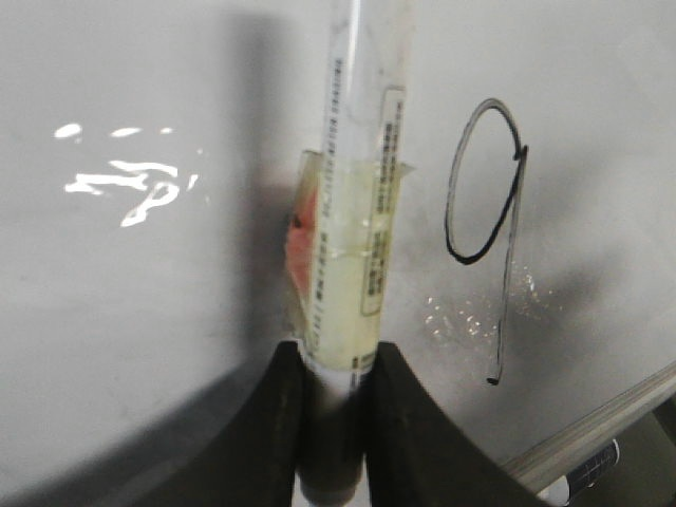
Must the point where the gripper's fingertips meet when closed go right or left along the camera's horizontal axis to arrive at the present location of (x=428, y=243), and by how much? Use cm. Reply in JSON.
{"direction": "right", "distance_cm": 2.8}

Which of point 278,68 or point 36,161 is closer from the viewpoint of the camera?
point 36,161

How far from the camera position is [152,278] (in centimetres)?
10.6

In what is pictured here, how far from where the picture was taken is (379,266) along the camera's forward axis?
9.3cm

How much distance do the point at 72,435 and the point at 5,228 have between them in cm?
4.3

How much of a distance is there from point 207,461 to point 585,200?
19.3 centimetres

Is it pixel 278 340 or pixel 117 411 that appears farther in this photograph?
pixel 278 340

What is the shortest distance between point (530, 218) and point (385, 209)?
12.0cm

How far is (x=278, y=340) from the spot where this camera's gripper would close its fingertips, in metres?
0.020

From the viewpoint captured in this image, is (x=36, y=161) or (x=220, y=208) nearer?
(x=36, y=161)

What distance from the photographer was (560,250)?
0.691 feet

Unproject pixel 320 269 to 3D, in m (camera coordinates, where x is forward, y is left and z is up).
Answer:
(0.093, 0.003, -0.007)

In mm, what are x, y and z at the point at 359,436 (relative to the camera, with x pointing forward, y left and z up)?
(102, -4, -40)

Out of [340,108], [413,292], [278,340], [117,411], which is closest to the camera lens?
[340,108]

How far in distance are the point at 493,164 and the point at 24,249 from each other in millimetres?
135

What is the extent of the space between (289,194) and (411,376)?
0.166 feet

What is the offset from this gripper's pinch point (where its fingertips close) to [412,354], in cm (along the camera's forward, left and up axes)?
(4.8, -2.4, -0.5)

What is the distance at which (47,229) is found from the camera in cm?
9.3

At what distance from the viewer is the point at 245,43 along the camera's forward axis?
0.110 metres

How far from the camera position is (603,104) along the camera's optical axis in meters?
0.208

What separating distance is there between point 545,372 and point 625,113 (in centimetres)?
11.4

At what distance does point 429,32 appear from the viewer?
5.60 inches

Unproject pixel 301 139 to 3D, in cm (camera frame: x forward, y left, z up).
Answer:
(12.2, 0.9, 2.2)

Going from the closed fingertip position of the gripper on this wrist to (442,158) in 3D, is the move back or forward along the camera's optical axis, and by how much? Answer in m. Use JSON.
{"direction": "forward", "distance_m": 0.039}

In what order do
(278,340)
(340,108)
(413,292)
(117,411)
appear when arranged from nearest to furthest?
1. (340,108)
2. (117,411)
3. (278,340)
4. (413,292)

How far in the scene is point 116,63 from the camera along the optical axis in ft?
0.312

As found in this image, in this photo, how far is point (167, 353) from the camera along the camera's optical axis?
0.111 metres
